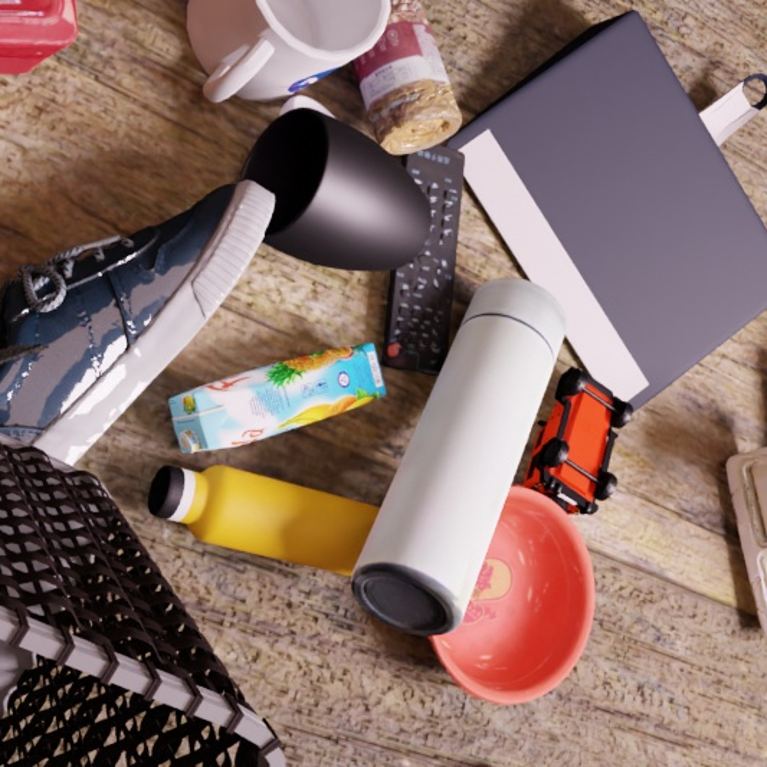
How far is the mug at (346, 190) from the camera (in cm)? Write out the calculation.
Edges: (243, 179), (414, 179)
True size parallel to the image plane ≈ 10.4 cm
Size in the image = 414 − 243 = 171 px
Focal length ≈ 1320 px
Depth = focal length × true size ÷ size in the image = 1320 × 10.4 ÷ 171 = 80.3 cm
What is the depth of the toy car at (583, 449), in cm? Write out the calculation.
Edges: (604, 386), (560, 507)
True size parallel to the image plane ≈ 8.5 cm
Size in the image = √((604 − 560)² + (507 − 386)²) = 129 px
Depth = focal length × true size ÷ size in the image = 1320 × 8.5 ÷ 129 = 87.0 cm
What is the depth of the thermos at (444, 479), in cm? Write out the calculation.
Edges: (532, 282), (394, 628)
True size parallel to the image plane ≈ 22.2 cm
Size in the image = √((532 − 394)² + (628 − 282)²) = 373 px
Depth = focal length × true size ÷ size in the image = 1320 × 22.2 ÷ 373 = 78.6 cm
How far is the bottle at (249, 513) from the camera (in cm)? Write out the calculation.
Edges: (150, 485), (365, 542)
True size parallel to the image plane ≈ 12.6 cm
Size in the image = √((365 − 150)² + (542 − 485)²) = 222 px
Depth = focal length × true size ÷ size in the image = 1320 × 12.6 ÷ 222 = 74.9 cm
